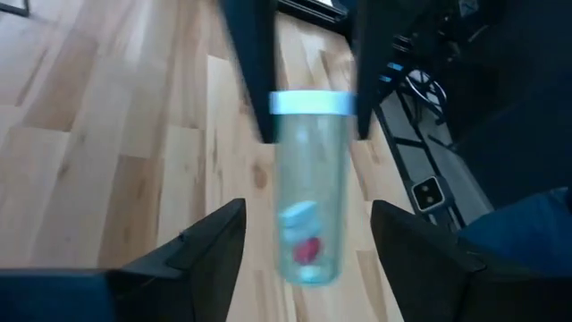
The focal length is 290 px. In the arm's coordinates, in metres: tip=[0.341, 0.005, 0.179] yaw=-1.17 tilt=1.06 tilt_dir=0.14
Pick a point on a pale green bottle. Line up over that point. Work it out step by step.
Pale green bottle: at (311, 193)
Where the gripper would land: (314, 213)
Offset right in the picture ≈ -0.009 m
Offset up in the picture ≈ -0.001 m
Picture right, in the arm's axes = (cos(yaw), sin(yaw)) = (cos(-1.17), sin(-1.17)) = (0.390, -0.921)
Picture up, in the arm's axes = (-sin(yaw), cos(yaw)) = (0.921, 0.390)
Move = offset right × picture right + offset up × picture up = -0.009 × (0.390, -0.921) + (-0.001) × (0.921, 0.390) = (-0.004, 0.008) m
Target = tip + move = (0.341, 0.005) + (-0.004, 0.008) = (0.337, 0.013) m
Distance to move = √((-0.004)² + 0.008²) = 0.009 m
Lined up to begin with (within 0.02 m)? 0.009 < 0.02, so yes
